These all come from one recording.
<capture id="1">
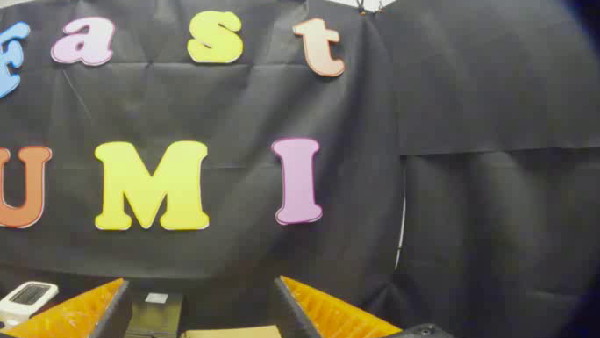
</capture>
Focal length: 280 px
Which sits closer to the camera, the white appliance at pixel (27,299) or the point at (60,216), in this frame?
the white appliance at pixel (27,299)

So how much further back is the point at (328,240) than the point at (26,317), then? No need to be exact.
24 in

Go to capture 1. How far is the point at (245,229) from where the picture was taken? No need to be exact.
33 in

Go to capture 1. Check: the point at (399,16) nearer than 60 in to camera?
yep

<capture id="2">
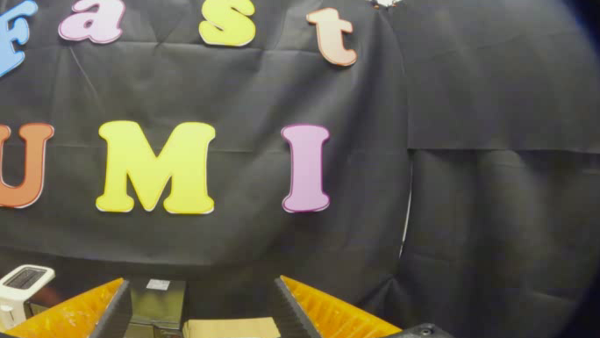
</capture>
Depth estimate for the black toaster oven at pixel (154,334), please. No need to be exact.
15 in

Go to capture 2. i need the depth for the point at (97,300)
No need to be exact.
4 in

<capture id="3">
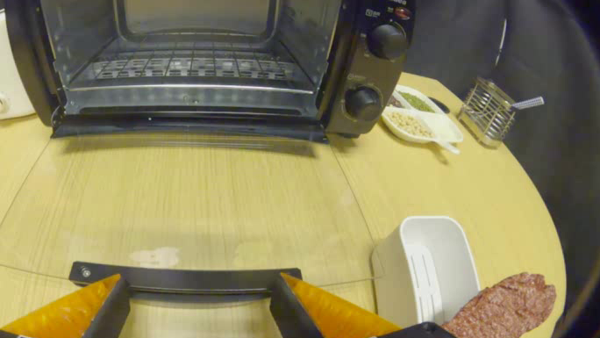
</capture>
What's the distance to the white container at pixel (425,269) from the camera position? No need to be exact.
8 in

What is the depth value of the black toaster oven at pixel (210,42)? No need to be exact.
14 in

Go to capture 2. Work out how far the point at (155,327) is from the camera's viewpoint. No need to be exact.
15 in

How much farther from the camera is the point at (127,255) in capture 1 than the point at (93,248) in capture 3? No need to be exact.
21 in

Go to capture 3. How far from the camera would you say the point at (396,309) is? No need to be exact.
6 in

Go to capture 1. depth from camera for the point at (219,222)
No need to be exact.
32 in

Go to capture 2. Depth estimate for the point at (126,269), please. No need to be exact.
26 in

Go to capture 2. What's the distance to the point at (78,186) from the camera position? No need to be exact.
24 in

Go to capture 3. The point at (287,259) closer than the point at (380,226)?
yep

